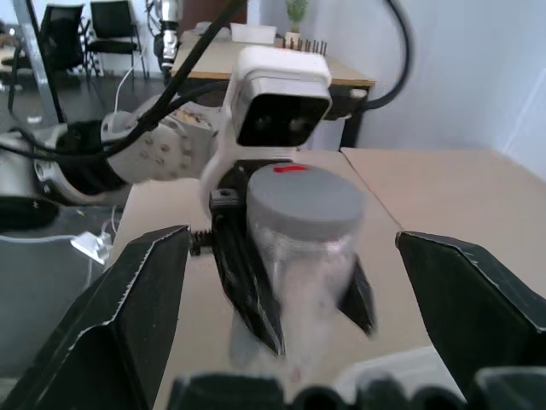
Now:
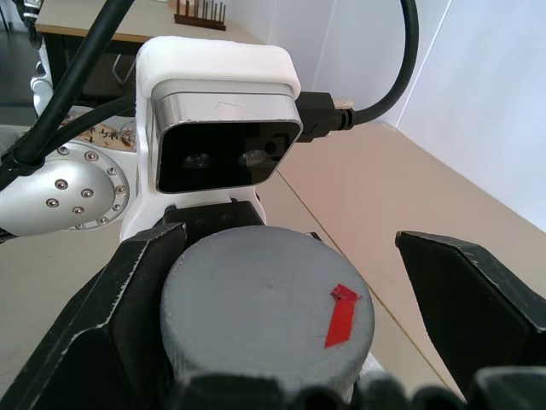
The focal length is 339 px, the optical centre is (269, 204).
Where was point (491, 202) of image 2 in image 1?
out of view
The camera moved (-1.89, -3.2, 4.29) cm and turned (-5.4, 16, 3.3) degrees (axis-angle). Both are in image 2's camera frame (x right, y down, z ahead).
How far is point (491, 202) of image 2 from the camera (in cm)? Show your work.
Match in image 1: out of view, so can't triangulate
Depth ~ 65.2 cm
